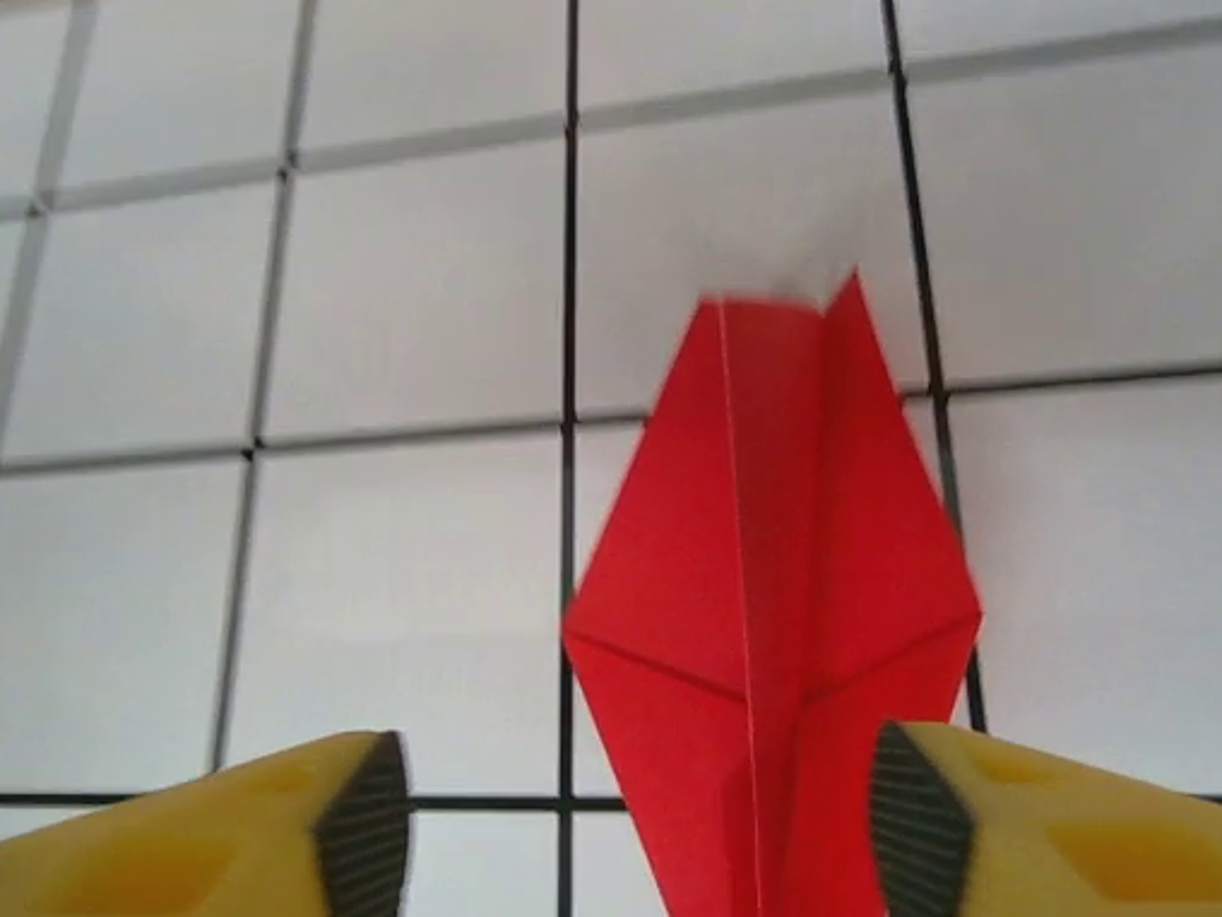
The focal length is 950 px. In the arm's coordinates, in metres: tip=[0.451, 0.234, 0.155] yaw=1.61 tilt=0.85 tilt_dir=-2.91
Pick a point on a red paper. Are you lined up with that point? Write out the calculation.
Red paper: pixel (778, 602)
Spot straight below the gripper: (766, 785)
Error right in the image ~ 0.006 m
Error up in the image ~ 0.041 m
Image right, in the arm's axes = (cos(yaw), sin(yaw)) = (cos(1.61), sin(1.61)) = (-0.039, 0.999)
Image up, in the arm's axes = (-sin(yaw), cos(yaw)) = (-0.999, -0.039)
Move = error right * image right + error up * image up = 0.006 * (-0.039, 0.999) + 0.041 * (-0.999, -0.039) = (-0.041, 0.004) m
New position = tip + move = (0.451, 0.234) + (-0.041, 0.004) = (0.410, 0.238) m
Length of the move = sqrt((-0.041)**2 + 0.004**2) = 0.041 m
Lined up (within 0.02 m)? 0.041 >= 0.02, so no
